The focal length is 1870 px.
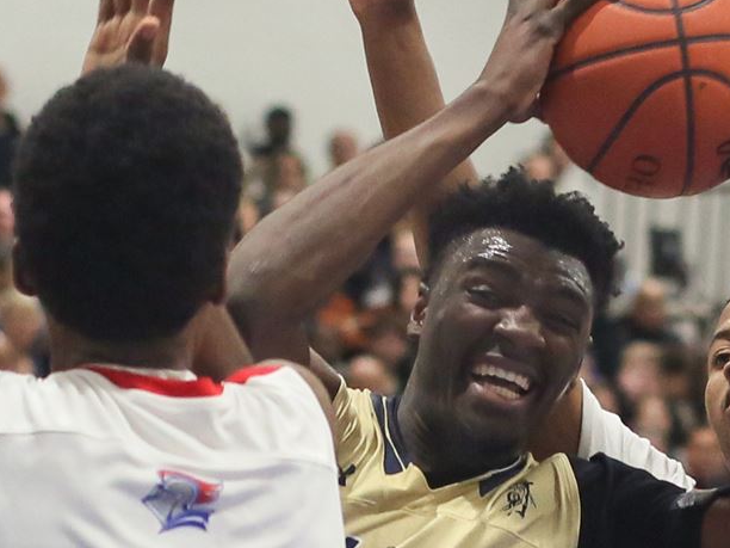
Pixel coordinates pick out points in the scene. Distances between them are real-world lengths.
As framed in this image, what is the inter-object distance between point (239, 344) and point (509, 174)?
1.00 meters

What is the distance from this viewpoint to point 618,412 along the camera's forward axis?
11.0 meters

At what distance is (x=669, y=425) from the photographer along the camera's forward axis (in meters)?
10.7

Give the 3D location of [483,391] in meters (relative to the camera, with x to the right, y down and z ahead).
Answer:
(0.20, 0.20, 3.14)

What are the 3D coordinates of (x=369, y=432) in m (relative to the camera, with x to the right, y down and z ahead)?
(0.01, 0.28, 3.29)

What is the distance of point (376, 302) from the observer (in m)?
11.1

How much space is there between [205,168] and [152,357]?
0.85ft

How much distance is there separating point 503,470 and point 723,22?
2.81 ft

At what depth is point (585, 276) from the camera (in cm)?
326

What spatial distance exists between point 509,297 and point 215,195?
0.97m

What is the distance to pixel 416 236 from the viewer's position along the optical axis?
3561 mm

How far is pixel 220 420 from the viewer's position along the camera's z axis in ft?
7.74

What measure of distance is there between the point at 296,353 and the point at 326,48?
12247 mm

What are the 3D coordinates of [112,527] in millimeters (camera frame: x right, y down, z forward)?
(-300, 301, 2243)

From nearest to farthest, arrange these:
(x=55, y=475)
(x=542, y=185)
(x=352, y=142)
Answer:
1. (x=55, y=475)
2. (x=542, y=185)
3. (x=352, y=142)

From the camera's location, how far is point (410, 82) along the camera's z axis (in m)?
3.43

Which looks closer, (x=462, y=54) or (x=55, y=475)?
(x=55, y=475)

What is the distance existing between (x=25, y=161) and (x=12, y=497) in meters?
0.43

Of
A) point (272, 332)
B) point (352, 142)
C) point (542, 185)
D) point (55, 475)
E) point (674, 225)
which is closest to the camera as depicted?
point (55, 475)

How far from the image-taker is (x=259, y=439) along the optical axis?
2368 mm

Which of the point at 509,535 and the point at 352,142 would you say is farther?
the point at 352,142

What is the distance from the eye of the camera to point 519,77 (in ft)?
9.33
